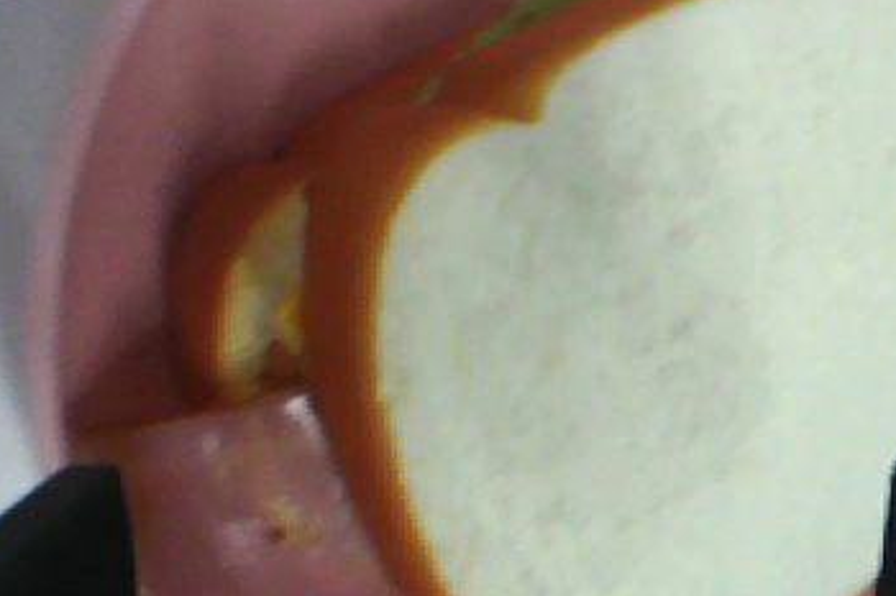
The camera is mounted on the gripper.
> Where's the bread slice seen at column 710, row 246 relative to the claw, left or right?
right
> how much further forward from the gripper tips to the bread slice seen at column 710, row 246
~6.4 centimetres
